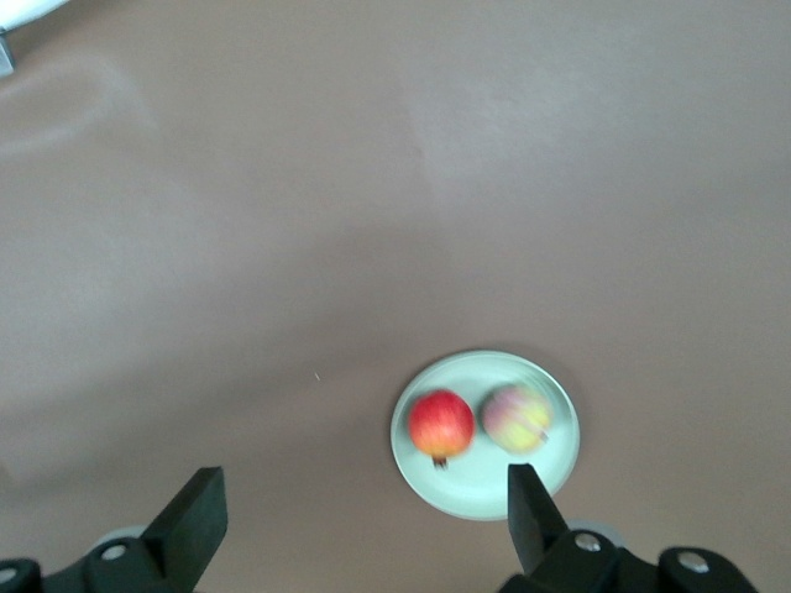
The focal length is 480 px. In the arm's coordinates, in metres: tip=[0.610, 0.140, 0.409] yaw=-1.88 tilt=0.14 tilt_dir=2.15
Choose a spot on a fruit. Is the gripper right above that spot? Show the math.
Fruit: at (440, 416)
Spot straight below the gripper: (416, 270)
Gap right in the picture ~ 0.028 m
Gap up in the picture ~ -0.155 m
Picture right, in the arm's axes = (cos(yaw), sin(yaw)) = (cos(-1.88), sin(-1.88)) = (-0.304, -0.953)
Picture up, in the arm's axes = (-sin(yaw), cos(yaw)) = (0.953, -0.304)
Move = gap right * picture right + gap up * picture up = 0.028 * (-0.304, -0.953) + (-0.155) * (0.953, -0.304) = (-0.156, 0.020) m
Goal = tip + move = (0.610, 0.140) + (-0.156, 0.020) = (0.454, 0.160) m
Length of the move = sqrt((-0.156)**2 + 0.020**2) = 0.157 m
Lined up (within 0.02 m)? 0.157 >= 0.02, so no
